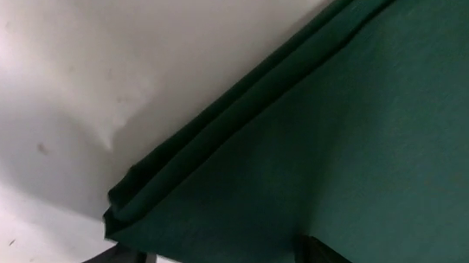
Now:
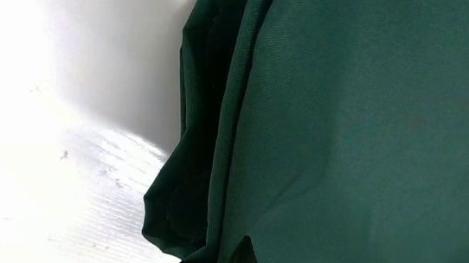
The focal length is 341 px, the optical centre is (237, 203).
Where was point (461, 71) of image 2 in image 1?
out of view
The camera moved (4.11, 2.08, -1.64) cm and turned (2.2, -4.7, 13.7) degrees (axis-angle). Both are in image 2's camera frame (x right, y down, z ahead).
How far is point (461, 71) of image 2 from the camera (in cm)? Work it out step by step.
In image 1: out of view, so can't triangulate
Depth by eye: about 18.7 cm
